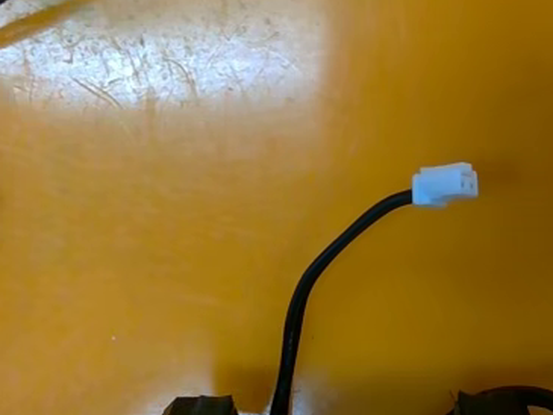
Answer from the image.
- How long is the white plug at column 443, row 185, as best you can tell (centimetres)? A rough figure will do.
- 1 centimeter
